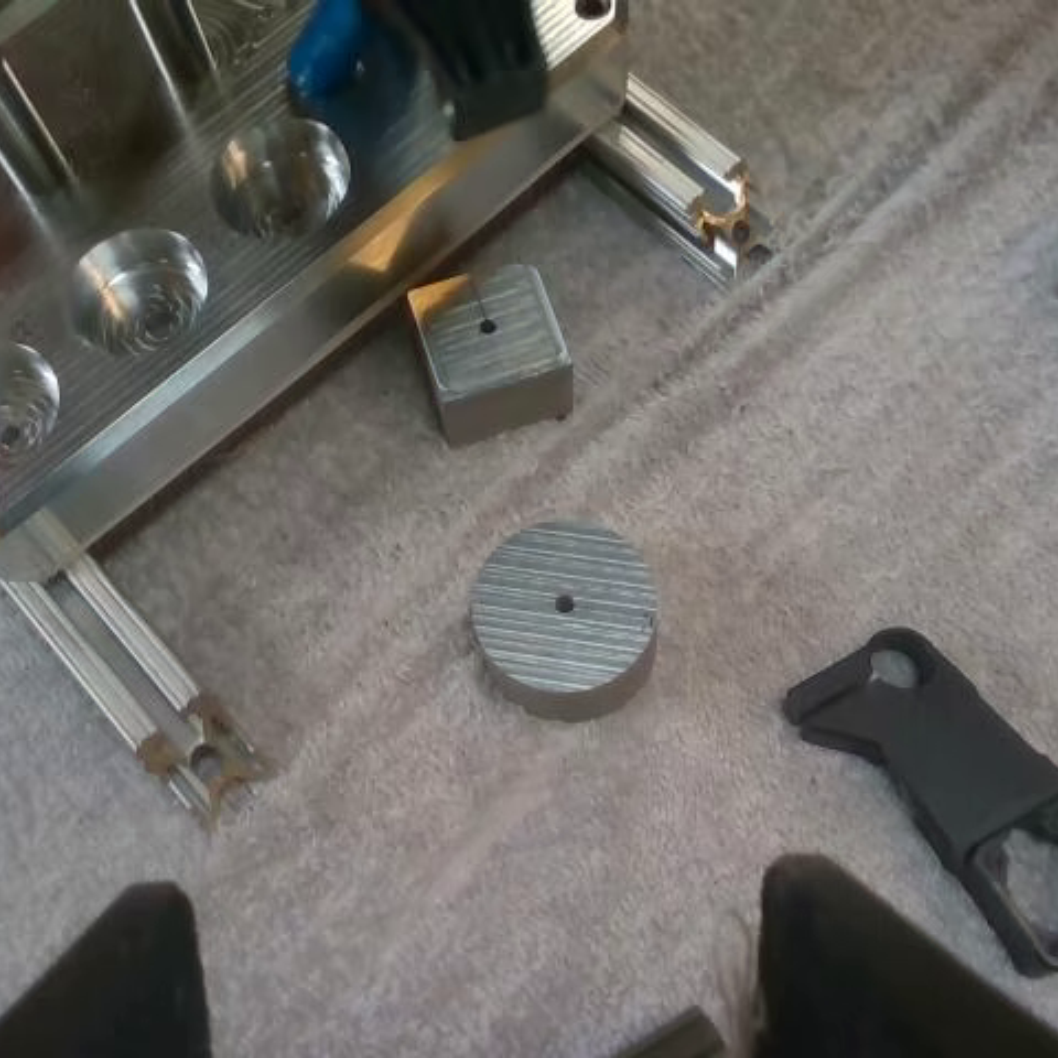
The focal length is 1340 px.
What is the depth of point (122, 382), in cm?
36.8
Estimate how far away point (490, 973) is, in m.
0.35
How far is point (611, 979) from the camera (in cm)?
34.6
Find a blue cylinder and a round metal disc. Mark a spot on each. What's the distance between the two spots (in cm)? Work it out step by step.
Blue cylinder: pixel (336, 49), depth ≈ 38.2 cm
Round metal disc: pixel (567, 616), depth ≈ 35.5 cm
Difference in the image plane ≈ 17.1 cm
Depth difference = 38.2 − 35.5 = 2.7 cm
Straight-line distance = √(difference in the image plane² + depth difference²) = √(17.1² + 2.7²) = 17.3 cm
